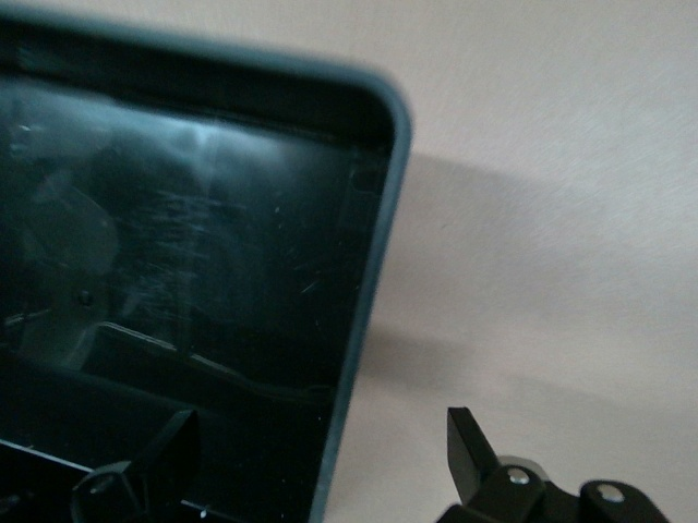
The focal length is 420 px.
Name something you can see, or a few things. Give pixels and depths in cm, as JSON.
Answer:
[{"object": "box", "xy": [372, 284], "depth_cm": 20.1}]

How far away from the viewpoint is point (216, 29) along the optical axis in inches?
8.15

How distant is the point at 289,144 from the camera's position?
20.2 centimetres

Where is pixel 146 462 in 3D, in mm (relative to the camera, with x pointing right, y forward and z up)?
(-56, 115, -55)

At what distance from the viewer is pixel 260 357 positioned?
0.736 ft

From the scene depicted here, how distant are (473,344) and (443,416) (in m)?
0.041

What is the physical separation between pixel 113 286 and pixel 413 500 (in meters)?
0.205

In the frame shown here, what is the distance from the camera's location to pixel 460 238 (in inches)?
8.06

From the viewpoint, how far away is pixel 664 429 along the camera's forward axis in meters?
0.205

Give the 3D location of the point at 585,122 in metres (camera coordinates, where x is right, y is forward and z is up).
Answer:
(0.104, 0.187, 0.063)

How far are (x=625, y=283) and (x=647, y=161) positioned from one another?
0.183ft

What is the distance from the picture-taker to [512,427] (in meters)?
0.218

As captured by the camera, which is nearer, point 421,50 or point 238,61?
point 238,61

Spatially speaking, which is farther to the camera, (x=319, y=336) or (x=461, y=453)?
(x=319, y=336)

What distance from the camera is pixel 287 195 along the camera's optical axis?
0.676 ft

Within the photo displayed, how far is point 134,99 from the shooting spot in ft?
0.686

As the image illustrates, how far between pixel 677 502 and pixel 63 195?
1.161 ft

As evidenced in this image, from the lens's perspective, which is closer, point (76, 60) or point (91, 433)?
point (76, 60)
